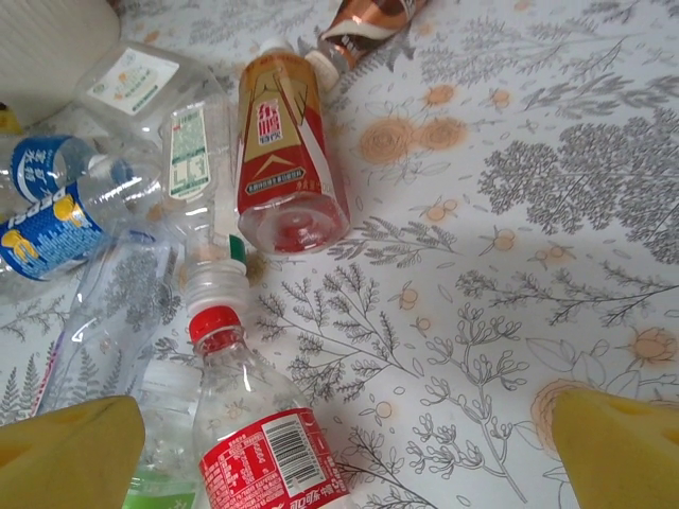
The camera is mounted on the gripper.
Relative distance to fingertips: is the yellow-and-red labelled bottle located at (293, 211) or the blue label located at (55, 233) closer?
(A) the blue label
(B) the yellow-and-red labelled bottle
(B) the yellow-and-red labelled bottle
